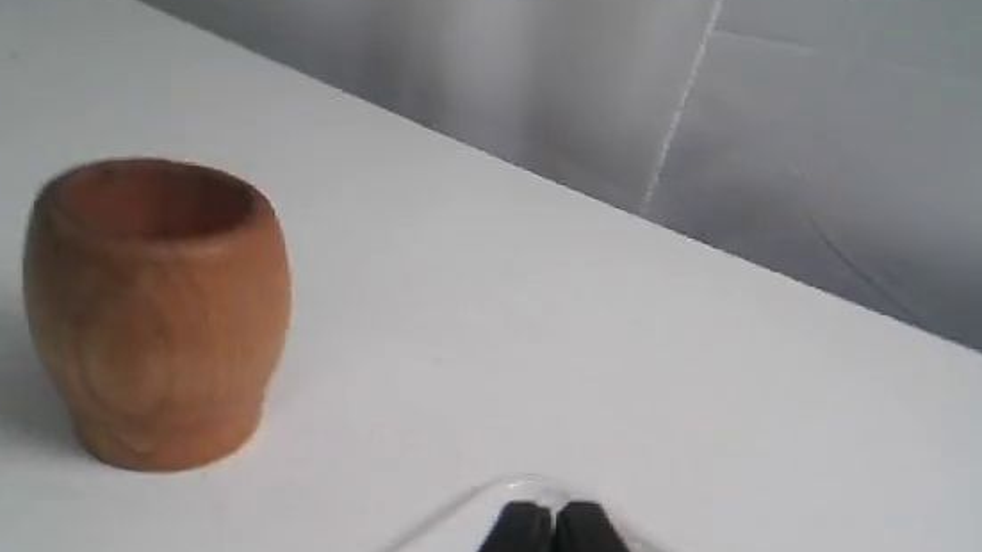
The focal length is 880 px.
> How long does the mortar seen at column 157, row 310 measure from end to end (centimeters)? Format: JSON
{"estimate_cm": 14}
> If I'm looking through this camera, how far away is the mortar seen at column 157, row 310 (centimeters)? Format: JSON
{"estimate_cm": 34}
